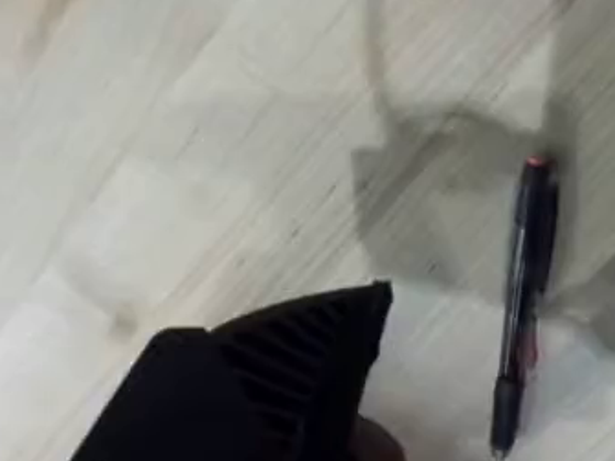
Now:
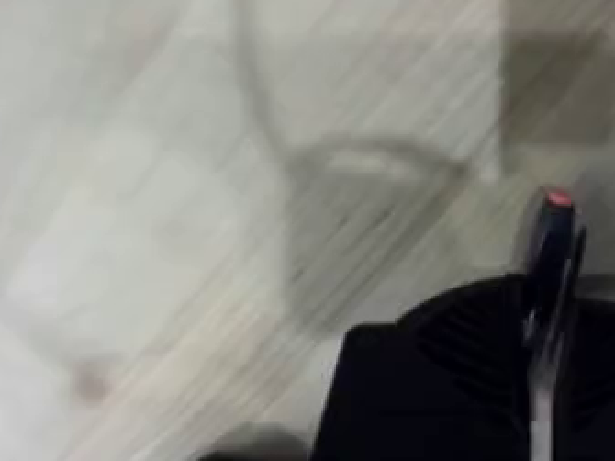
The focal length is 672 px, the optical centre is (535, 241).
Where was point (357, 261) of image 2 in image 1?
[341, 223]
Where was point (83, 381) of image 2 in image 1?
[118, 321]
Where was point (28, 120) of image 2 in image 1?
[93, 105]
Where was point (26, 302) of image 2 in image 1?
[79, 252]
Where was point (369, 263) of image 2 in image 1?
[351, 225]
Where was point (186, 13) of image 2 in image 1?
[218, 26]
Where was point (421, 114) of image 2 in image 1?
[393, 106]
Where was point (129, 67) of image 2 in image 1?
[173, 65]
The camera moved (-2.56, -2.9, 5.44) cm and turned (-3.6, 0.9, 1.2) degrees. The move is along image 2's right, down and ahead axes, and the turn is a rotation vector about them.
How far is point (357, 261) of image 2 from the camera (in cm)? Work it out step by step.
Match in image 1: (341, 223)
Lens distortion: small
Without the rotation = (341, 223) rotated by (3.6, -0.9, -1.2) degrees = (328, 185)
Disparity in y = 185 - 261 = -76 px
Pixels from centre = 185 - 241 = -56 px
Depth = (focal length · move down - pixels from centre · move ahead) / disparity = (672 · (-2.9) - (-56) · 5.44) / (-76) = (-1948.8 - (-304.64)) / (-76) = -1644.16 / (-76) = 21.6 cm
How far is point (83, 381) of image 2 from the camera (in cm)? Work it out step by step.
Match in image 1: (118, 321)
Lens distortion: small
Without the rotation = (118, 321) rotated by (3.6, -0.9, -1.2) degrees = (107, 288)
Disparity in y = 288 - 381 = -93 px
Pixels from centre = 288 - 241 = 47 px
Depth = (focal length · move down - pixels from centre · move ahead) / disparity = (672 · (-2.9) - 47 · 5.44) / (-93) = (-1948.8 - 255.68) / (-93) = -2204.48 / (-93) = 23.7 cm
